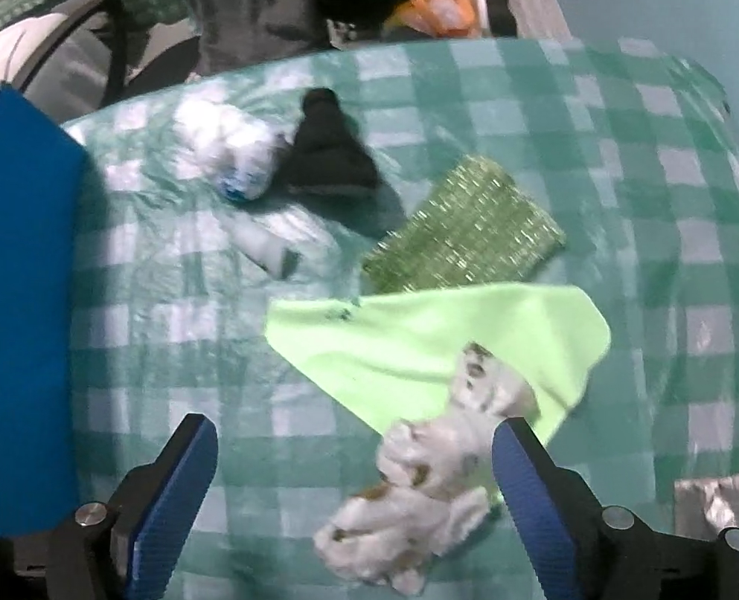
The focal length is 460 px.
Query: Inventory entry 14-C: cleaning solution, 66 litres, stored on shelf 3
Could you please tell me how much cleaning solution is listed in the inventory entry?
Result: 66 litres
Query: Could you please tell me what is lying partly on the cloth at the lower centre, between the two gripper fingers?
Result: Crumpled, stained white material
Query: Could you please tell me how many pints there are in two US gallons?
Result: There are 16 US pints in two US gallons.
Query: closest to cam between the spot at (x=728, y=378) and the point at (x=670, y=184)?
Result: The spot at (x=728, y=378).
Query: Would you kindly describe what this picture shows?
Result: A gripper with two fingers is held over a table with a checked cover, on which lie a sparkly green pad, a bright green cloth, crumpled white material and a few other small items.
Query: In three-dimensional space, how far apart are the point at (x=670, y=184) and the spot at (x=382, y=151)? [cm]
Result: Roughly 20.0 centimetres.
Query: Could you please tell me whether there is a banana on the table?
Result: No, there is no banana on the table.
